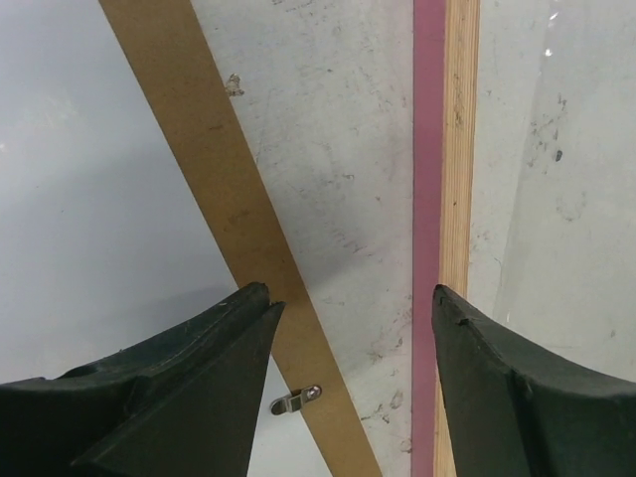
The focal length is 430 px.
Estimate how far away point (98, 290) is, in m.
0.14
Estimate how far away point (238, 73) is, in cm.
14.2
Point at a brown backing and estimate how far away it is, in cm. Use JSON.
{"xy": [154, 24], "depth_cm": 12.6}
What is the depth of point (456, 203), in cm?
19.5
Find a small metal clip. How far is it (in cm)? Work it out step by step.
Location: (286, 404)
Edge pixels: (271, 411), (321, 391)
Apparent size = sqrt((321 - 271)**2 + (411 - 391)**2) = 54 px
Actual size ~ 2.2 cm
Depth = focal length * actual size / apparent size = 430 * 2.2 / 54 = 17.5 cm
